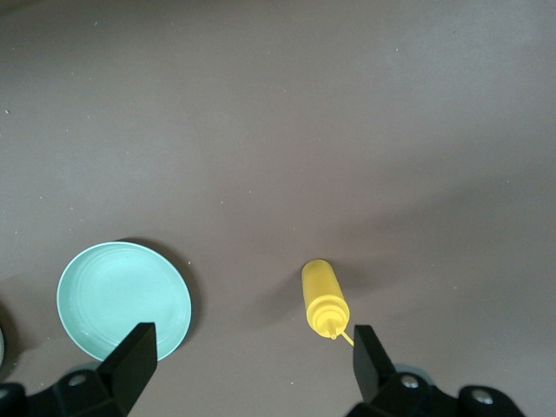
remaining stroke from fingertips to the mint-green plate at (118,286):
33.6 centimeters
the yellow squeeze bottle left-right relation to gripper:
right
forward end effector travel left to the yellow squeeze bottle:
18.8 centimeters
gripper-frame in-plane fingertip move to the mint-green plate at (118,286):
left by 23.1 centimeters; down by 9.5 centimeters
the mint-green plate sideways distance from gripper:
left by 23.1 centimeters
